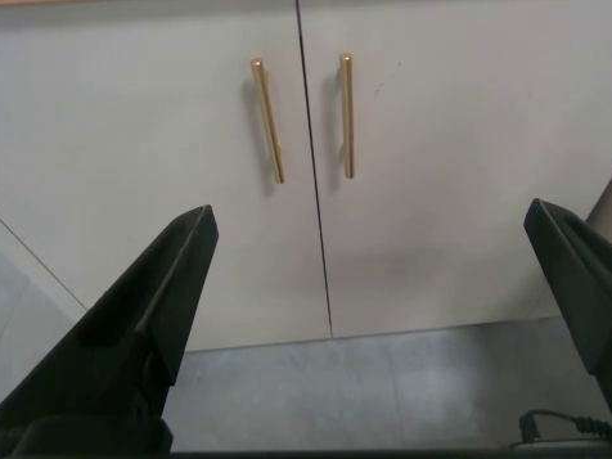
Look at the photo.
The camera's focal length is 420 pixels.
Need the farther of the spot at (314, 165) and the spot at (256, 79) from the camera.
the spot at (314, 165)
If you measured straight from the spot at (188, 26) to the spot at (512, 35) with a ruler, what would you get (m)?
approx. 0.277 m
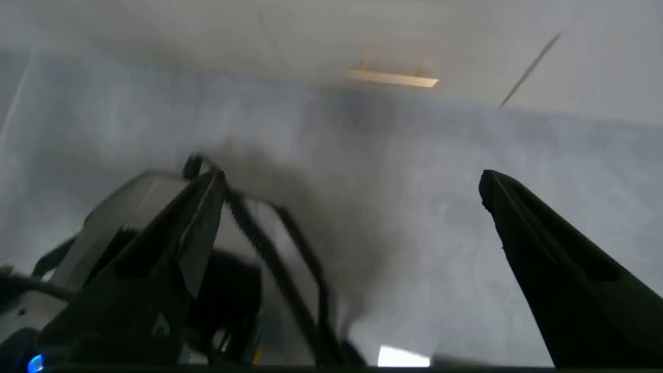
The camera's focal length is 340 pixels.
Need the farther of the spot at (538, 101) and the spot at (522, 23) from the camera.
the spot at (538, 101)
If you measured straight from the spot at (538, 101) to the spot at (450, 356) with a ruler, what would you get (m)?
approx. 0.511 m
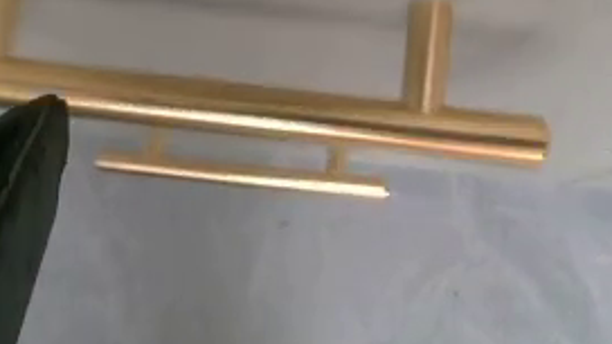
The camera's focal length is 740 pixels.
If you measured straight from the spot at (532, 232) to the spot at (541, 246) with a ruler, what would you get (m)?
approx. 0.012 m
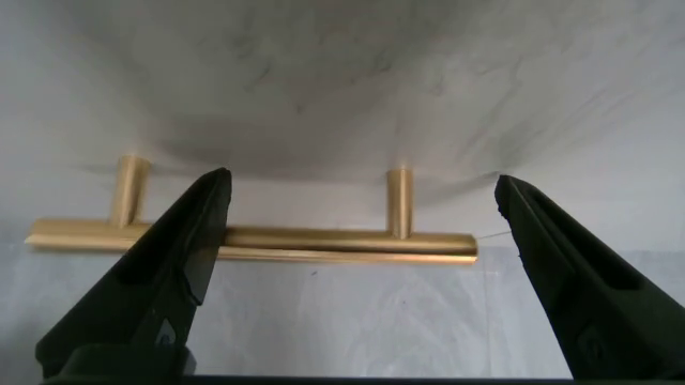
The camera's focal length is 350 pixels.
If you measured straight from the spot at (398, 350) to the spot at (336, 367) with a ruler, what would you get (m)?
approx. 0.092 m
